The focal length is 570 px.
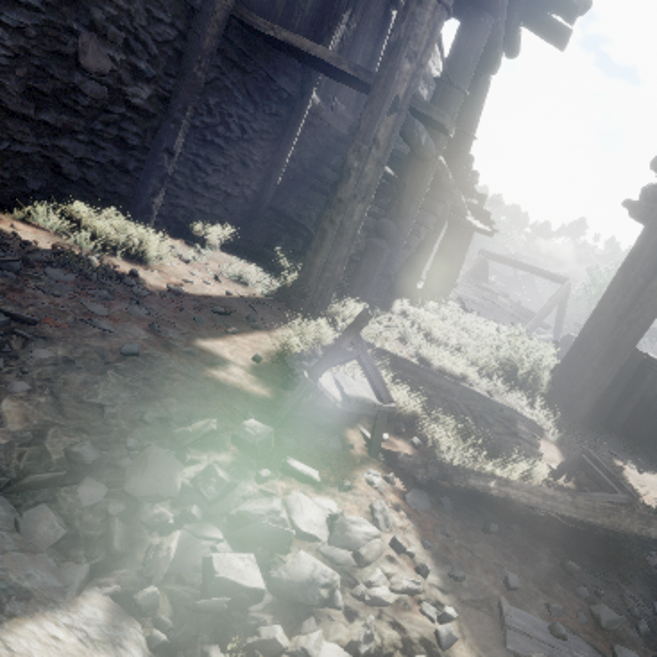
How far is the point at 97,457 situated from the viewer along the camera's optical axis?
7.86ft

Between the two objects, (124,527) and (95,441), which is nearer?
(124,527)

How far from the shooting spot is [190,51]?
6.02 meters

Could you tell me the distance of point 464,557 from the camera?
2642 mm

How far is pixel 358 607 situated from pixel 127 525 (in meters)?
0.90

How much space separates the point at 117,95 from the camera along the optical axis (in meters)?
5.39

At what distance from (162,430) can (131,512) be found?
55 cm

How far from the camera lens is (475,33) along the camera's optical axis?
741 cm

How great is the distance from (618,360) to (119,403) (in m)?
5.59

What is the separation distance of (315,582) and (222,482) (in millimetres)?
572

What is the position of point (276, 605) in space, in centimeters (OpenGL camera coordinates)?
(-17, -97, -204)

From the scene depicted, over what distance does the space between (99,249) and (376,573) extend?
382 centimetres

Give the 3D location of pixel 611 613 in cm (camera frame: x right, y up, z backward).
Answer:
(129, -129, -246)

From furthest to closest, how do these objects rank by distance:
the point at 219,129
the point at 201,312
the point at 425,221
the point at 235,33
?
the point at 425,221
the point at 219,129
the point at 235,33
the point at 201,312

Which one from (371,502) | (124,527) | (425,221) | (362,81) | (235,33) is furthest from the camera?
(425,221)

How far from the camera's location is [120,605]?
6.34 ft

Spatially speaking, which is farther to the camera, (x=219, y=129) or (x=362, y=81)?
(x=219, y=129)

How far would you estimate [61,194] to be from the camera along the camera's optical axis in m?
5.40

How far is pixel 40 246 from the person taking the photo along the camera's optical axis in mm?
4423

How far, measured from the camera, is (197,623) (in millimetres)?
1931

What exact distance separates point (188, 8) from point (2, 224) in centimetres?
289

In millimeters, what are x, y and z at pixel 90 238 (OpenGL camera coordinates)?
(-1972, 758, -5113)
